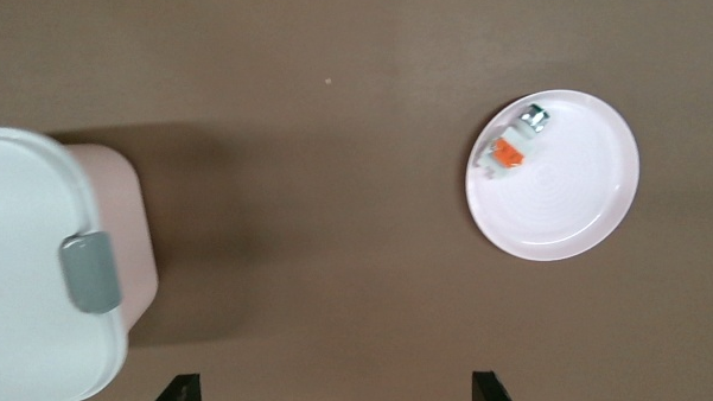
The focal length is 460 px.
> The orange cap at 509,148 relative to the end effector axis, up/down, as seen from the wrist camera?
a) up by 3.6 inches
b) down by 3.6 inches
a
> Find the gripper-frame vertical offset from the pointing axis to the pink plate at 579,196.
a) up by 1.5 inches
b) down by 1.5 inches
a
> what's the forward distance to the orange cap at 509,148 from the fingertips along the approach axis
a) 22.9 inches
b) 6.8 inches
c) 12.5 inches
c
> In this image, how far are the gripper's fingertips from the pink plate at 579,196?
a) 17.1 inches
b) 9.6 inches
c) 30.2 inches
a
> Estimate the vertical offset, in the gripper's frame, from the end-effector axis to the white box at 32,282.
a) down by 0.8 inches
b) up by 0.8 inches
a
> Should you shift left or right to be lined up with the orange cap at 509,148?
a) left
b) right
b
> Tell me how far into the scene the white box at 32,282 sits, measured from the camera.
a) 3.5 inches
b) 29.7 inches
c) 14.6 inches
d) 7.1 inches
c
